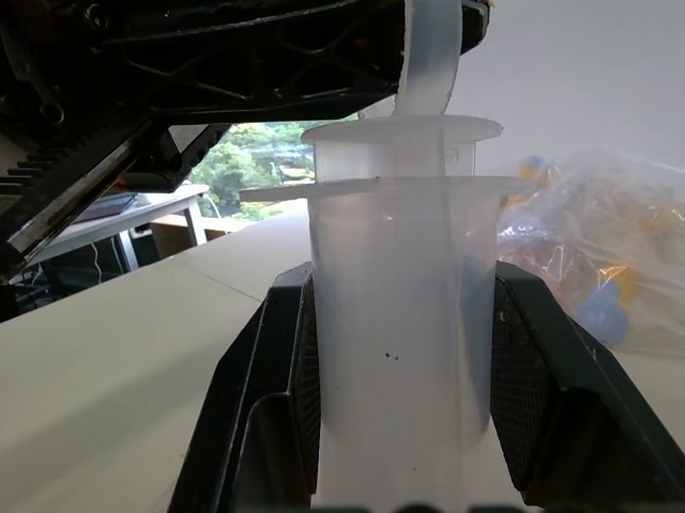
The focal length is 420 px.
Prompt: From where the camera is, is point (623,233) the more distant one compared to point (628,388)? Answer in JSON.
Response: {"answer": true}

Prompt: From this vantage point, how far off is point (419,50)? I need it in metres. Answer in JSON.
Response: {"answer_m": 0.06}

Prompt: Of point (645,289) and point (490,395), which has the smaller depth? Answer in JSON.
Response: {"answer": "point (490,395)"}

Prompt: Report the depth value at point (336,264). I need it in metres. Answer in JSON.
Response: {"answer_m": 0.08}

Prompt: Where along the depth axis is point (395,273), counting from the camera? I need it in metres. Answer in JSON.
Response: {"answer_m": 0.07}

